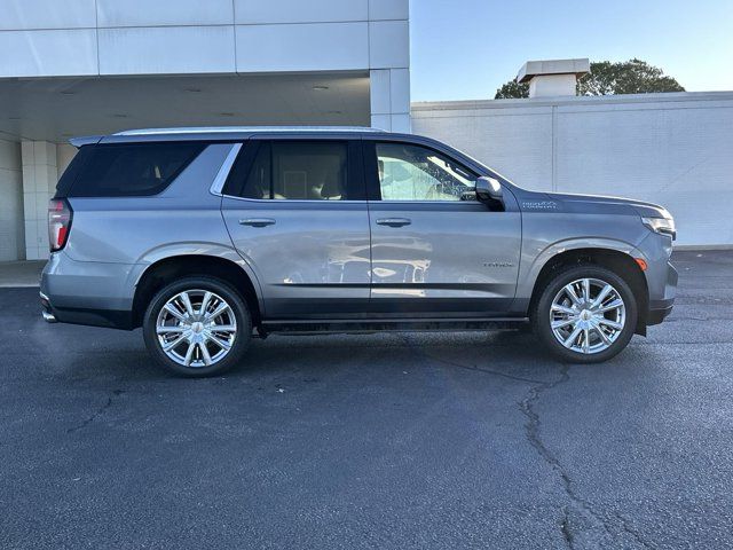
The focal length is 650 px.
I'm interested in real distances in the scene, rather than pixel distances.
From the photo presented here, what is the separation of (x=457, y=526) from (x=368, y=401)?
6.47 ft

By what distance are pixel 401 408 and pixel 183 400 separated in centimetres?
172

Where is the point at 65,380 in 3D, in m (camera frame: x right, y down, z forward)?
(-2.69, 0.95, 5.79)

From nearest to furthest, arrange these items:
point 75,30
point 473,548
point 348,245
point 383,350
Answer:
point 473,548 < point 348,245 < point 383,350 < point 75,30

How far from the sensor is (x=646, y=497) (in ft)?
10.9

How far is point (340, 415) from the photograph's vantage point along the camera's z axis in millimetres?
4672

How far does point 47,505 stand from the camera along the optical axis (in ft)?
10.9

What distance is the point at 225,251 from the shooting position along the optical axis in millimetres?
5516

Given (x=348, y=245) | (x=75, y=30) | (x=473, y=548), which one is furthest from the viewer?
(x=75, y=30)

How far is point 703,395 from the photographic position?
496 centimetres

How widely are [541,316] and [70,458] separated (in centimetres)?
391

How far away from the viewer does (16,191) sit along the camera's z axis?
72.9 ft

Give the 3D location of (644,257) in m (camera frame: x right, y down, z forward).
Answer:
(2.45, -0.16, 5.71)

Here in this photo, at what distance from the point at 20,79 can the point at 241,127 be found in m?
8.43

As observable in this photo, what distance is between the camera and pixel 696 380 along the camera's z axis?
537 centimetres

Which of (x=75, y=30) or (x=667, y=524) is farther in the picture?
(x=75, y=30)

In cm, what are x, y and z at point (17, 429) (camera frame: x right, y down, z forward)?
(-242, 107, 449)

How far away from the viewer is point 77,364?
21.0 ft

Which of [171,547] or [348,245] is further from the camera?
[348,245]

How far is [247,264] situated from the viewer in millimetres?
5547

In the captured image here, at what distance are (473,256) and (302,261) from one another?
1.48m

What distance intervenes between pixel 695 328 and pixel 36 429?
695 centimetres

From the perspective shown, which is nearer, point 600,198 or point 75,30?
point 600,198
